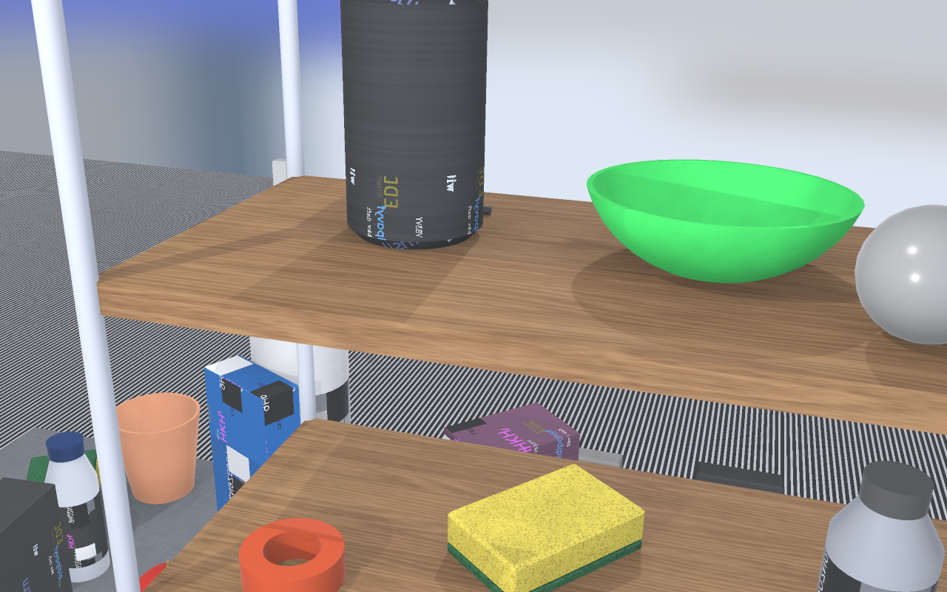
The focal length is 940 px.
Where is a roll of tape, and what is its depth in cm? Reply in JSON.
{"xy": [289, 547], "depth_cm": 54.0}
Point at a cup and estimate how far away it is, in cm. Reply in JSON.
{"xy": [160, 452], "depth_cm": 91.4}
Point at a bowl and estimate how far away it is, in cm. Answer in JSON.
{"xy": [723, 206], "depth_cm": 51.8}
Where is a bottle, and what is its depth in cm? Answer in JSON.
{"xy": [884, 536], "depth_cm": 42.6}
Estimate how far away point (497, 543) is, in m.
0.52
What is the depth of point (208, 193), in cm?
538.1
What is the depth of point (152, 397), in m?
0.97
